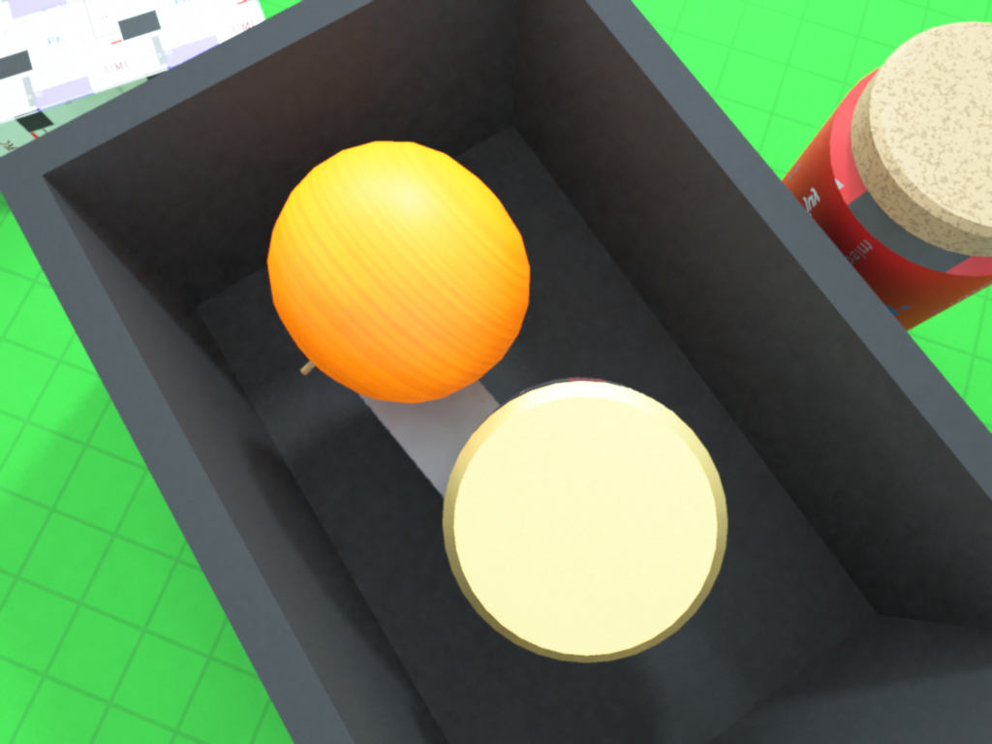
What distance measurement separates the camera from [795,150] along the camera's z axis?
1.173 feet

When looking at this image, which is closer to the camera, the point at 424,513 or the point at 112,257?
the point at 112,257

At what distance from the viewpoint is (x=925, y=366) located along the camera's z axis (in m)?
0.205

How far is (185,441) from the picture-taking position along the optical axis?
0.652ft

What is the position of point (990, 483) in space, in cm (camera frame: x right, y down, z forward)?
(13.5, 3.1, 19.7)

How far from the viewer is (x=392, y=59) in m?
0.265

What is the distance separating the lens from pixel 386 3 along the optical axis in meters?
0.240

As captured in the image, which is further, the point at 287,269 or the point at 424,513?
the point at 424,513

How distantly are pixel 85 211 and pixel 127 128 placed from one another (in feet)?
0.122

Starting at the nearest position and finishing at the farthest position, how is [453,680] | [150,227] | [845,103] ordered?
[845,103] < [150,227] < [453,680]

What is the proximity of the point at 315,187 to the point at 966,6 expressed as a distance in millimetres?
372

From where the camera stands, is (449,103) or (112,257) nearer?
(112,257)

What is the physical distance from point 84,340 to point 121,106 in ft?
0.250

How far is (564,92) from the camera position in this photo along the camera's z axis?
287mm

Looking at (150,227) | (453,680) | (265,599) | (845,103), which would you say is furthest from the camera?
(453,680)

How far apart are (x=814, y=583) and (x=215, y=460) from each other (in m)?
0.242

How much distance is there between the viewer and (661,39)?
23.2cm

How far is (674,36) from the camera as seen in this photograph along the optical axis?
37.4 centimetres

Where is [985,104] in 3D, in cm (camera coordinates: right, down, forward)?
(13.7, -7.5, 20.2)

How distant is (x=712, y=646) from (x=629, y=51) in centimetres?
22.9

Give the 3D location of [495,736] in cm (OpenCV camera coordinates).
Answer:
(0.0, 14.5, 28.7)

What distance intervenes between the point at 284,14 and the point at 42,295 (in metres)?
0.193

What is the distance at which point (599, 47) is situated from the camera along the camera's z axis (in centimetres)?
24.5
